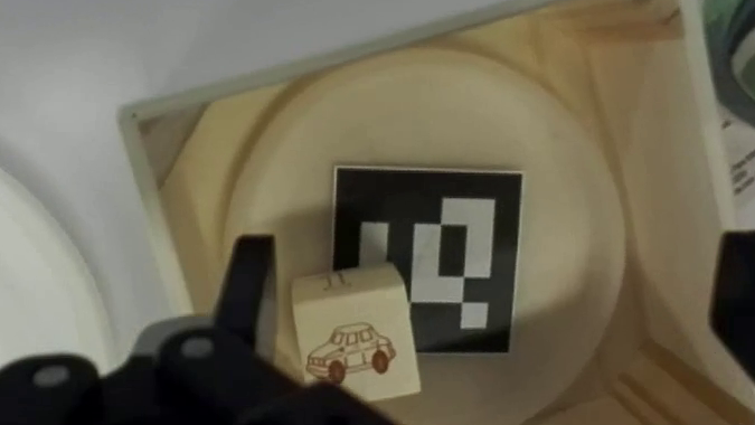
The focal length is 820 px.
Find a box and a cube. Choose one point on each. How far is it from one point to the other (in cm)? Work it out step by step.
Box: at (660, 130), depth ≈ 20.0 cm
Cube: at (356, 359), depth ≈ 20.6 cm
Difference across the image ≈ 9.4 cm
Depth difference = 20.6 - 20.0 = 0.6 cm
Straight-line distance = √(difference across the image² + depth difference²) = √(9.4² + 0.6²) = 9.4 cm
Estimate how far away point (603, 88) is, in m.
0.221
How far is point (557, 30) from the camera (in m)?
0.224
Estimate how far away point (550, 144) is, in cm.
23.3
